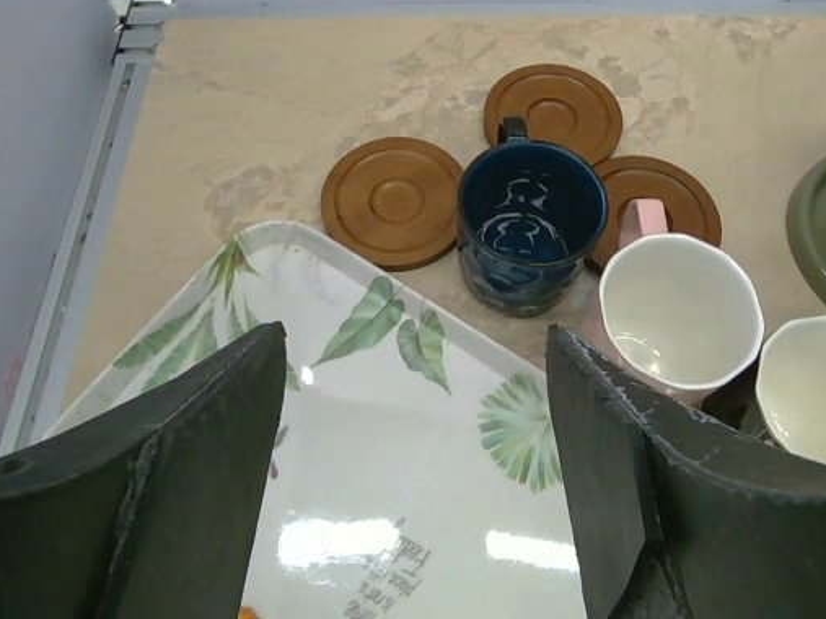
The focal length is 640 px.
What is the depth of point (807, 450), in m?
0.292
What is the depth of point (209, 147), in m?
0.496
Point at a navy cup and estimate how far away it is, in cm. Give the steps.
Pixel: (530, 199)
Endpoints: (474, 294), (570, 150)
Size in pixels = √((570 − 474)² + (294 − 150)²) = 173 px
Physical size ≈ 11.0 cm
Depth = focal length × physical size / size in pixels = 640 × 11.0 / 173 = 40.7 cm
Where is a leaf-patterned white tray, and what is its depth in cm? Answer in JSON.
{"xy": [414, 497], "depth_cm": 36.7}
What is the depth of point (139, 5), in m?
0.596
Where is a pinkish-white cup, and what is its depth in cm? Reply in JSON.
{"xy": [675, 316], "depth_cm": 35.3}
